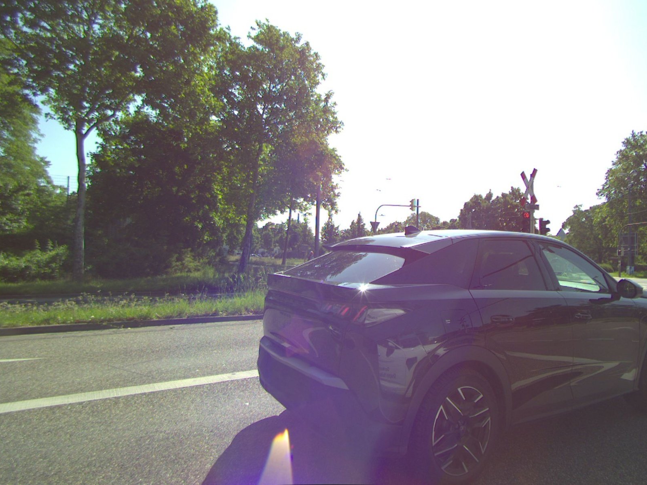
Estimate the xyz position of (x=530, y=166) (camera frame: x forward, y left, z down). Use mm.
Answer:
(13905, -7280, -2569)

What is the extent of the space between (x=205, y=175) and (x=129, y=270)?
9.52 m

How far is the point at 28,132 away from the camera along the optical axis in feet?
71.2

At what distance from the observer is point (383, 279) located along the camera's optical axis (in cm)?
241

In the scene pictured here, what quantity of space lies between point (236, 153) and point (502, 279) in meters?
17.6

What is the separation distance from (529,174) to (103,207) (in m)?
25.8

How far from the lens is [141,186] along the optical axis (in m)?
31.2

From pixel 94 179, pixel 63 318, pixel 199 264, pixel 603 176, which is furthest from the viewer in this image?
pixel 603 176

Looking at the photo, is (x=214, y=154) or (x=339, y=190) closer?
(x=214, y=154)

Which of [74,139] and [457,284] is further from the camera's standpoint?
[74,139]

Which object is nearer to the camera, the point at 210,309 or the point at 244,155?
the point at 210,309

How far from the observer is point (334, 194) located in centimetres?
3894

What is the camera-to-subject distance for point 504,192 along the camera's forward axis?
63.1m

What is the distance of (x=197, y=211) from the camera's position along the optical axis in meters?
31.8

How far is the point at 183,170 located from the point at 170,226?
169 inches

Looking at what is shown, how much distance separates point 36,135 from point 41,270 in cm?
729

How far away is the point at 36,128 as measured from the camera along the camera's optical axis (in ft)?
66.4

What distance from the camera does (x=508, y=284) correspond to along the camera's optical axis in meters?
3.20

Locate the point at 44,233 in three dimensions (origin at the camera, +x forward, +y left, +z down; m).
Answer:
(21.20, 14.67, -0.43)

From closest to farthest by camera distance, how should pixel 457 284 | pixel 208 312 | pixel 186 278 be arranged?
pixel 457 284 < pixel 208 312 < pixel 186 278

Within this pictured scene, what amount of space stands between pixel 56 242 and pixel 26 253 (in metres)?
4.59

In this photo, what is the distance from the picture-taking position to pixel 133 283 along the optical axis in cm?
1541

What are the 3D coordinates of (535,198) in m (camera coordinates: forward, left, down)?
(13.92, -7.46, -1.50)
